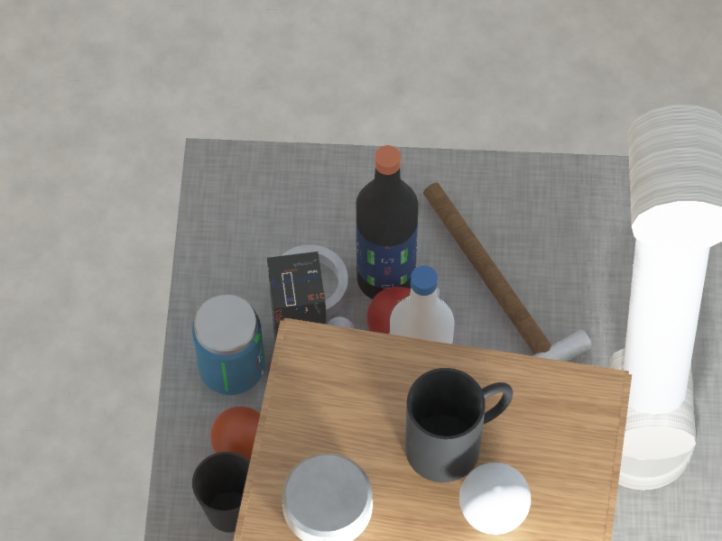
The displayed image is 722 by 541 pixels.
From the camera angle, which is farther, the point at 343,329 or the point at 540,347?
the point at 540,347

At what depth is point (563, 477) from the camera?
6.634ft

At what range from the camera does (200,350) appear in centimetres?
255.4

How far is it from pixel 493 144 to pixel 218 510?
1507 millimetres

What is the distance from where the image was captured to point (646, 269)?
2.15 metres

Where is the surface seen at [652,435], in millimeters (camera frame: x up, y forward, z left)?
(-192, 2458, -339)

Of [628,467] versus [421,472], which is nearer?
[421,472]

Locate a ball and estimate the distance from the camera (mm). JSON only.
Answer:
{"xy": [495, 498], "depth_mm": 1944}

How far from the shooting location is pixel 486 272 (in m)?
2.70

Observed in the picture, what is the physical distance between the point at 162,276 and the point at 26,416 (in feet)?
1.14

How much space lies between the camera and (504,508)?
1.94 metres

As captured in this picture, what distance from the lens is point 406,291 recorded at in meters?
2.64

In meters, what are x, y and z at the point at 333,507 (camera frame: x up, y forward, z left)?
(-0.221, 1.971, 0.026)

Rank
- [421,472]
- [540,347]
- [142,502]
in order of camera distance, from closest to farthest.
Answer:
1. [421,472]
2. [540,347]
3. [142,502]

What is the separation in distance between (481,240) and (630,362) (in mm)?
432

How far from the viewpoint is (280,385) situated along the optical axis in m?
2.07

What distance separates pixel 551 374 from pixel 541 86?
1.87m

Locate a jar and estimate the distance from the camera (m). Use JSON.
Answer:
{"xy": [228, 344], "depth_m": 2.535}

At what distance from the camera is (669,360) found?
2317 millimetres
